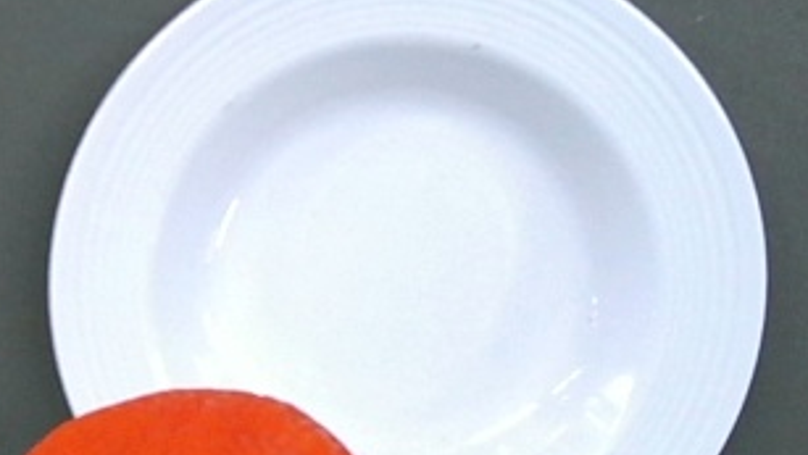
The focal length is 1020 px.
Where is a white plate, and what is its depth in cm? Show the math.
Position in the image: (414, 190)
Edges: (124, 71), (729, 428)
Size in pixels = sqrt((729 - 124)**2 + (428 - 71)**2) = 702 px
Actual size ~ 21.5 cm
Depth = focal length * actual size / size in pixels = 1020 * 21.5 / 702 = 31.2 cm
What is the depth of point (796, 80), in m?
0.326
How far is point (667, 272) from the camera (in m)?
0.311
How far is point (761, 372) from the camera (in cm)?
34.1
